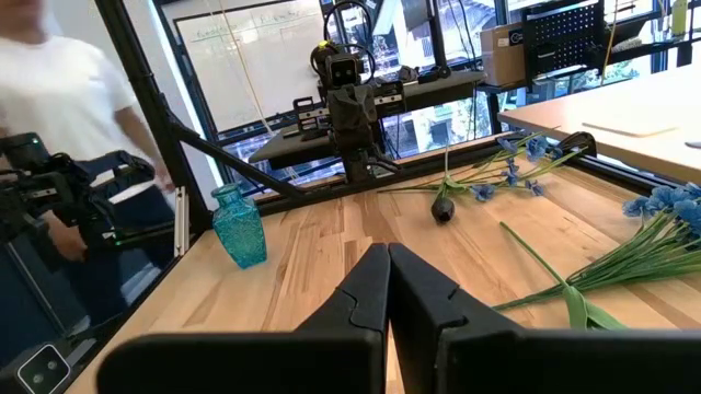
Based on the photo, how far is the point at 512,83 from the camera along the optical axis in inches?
92.45

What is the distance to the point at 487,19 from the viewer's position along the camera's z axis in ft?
9.55

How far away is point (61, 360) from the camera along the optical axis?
393 millimetres

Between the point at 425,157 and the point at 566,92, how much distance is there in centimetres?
210.1

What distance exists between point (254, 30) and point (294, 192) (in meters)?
2.75

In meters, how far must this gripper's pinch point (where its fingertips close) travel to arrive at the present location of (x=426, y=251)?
0.38

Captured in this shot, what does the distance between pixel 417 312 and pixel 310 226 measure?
60.1 centimetres

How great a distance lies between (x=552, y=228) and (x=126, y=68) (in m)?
0.77

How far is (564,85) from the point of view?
2362 millimetres

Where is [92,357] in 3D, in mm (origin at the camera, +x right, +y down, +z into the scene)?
(-332, 201, 441)

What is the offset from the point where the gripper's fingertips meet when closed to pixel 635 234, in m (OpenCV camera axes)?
(0.279, 0.021, 0.255)

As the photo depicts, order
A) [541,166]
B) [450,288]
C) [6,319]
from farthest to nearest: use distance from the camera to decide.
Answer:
1. [6,319]
2. [541,166]
3. [450,288]

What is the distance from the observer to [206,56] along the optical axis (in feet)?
9.89

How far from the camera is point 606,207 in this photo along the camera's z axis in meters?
0.46

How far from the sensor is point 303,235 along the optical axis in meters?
0.63

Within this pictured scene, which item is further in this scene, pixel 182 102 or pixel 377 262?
pixel 182 102

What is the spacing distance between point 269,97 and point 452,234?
3.00m

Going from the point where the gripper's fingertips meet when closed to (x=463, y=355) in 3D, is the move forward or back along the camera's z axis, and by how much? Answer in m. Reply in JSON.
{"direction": "back", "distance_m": 0.059}

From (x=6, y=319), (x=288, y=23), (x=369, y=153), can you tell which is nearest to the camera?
(x=369, y=153)

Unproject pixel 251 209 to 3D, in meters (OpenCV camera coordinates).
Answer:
(-0.159, 0.019, 0.536)

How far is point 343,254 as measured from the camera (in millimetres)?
524

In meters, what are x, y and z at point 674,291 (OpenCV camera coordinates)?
(0.279, 0.083, 0.309)

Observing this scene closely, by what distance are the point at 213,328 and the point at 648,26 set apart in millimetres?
3225

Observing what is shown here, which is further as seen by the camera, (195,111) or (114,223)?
(195,111)

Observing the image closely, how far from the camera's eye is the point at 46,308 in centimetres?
204.4

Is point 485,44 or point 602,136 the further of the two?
point 485,44

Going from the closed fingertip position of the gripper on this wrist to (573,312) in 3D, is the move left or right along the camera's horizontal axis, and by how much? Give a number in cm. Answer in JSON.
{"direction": "right", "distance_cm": 17.5}
